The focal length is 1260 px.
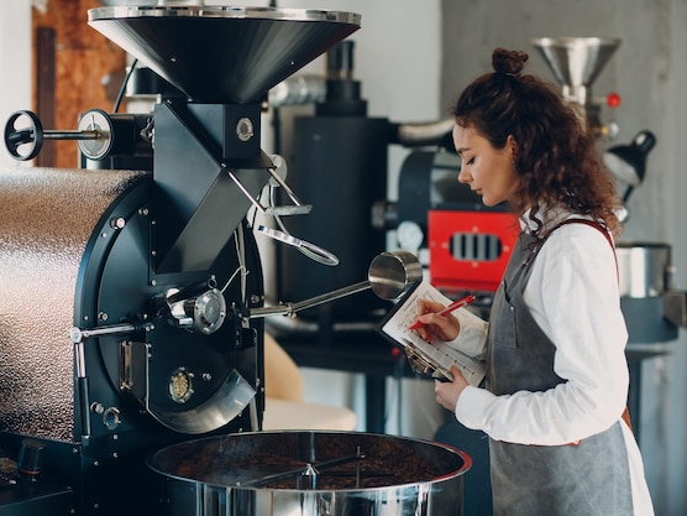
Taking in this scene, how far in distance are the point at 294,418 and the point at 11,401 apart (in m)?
1.40

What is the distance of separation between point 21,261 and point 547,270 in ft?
2.90

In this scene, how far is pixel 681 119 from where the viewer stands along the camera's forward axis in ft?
16.9

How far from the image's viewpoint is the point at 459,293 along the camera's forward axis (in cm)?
405

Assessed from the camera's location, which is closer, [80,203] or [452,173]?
[80,203]

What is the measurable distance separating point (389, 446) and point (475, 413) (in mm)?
163

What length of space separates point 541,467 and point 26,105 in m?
1.92

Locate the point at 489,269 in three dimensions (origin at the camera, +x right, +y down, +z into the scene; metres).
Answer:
(0.47, 0.04, 4.03)

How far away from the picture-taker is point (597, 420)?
2.04 m

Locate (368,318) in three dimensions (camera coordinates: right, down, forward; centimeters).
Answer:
(9, 21, 447)

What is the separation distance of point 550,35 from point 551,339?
3.39 meters

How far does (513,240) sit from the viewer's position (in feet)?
13.0

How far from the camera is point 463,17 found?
18.0ft

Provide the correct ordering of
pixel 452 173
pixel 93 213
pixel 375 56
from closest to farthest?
pixel 93 213, pixel 452 173, pixel 375 56

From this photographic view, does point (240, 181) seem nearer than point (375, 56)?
Yes

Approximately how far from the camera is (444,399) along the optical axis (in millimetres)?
2200

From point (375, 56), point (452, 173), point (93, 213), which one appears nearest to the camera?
point (93, 213)

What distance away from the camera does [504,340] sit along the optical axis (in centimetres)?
221

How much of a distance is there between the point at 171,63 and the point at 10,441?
712 mm

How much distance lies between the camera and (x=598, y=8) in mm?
5155

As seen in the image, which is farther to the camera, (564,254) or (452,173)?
(452,173)

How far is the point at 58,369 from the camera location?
6.74 feet

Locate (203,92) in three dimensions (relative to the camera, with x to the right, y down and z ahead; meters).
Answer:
(-0.23, -0.27, 2.06)
